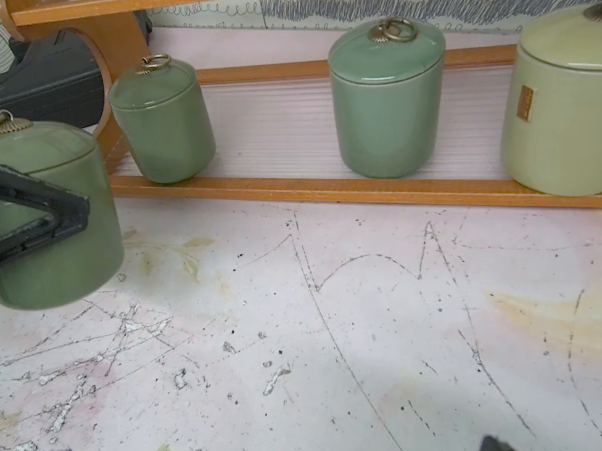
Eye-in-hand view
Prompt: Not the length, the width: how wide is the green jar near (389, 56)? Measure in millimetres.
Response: 75

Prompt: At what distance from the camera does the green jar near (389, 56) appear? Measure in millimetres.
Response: 272

